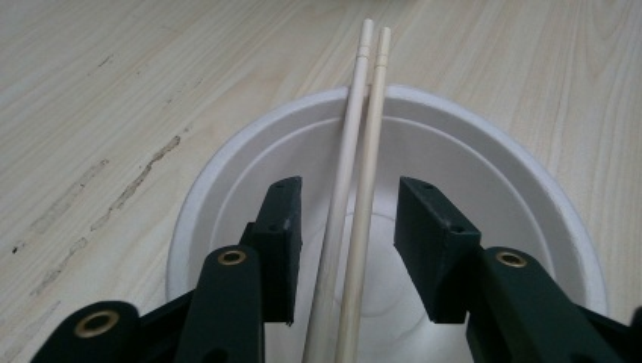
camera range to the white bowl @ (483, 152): 12.7 cm.
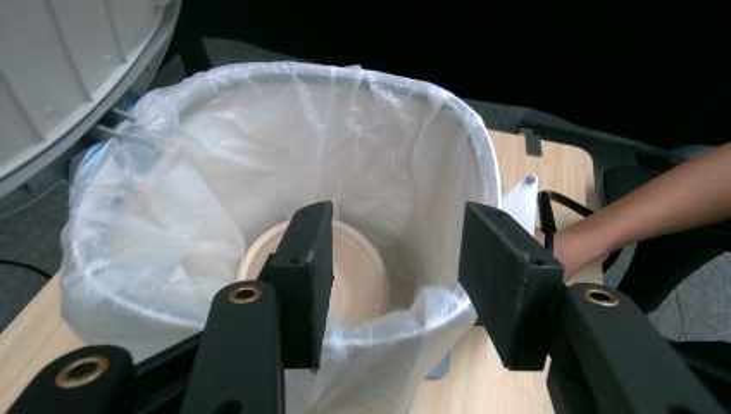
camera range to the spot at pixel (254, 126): 27.5 cm.
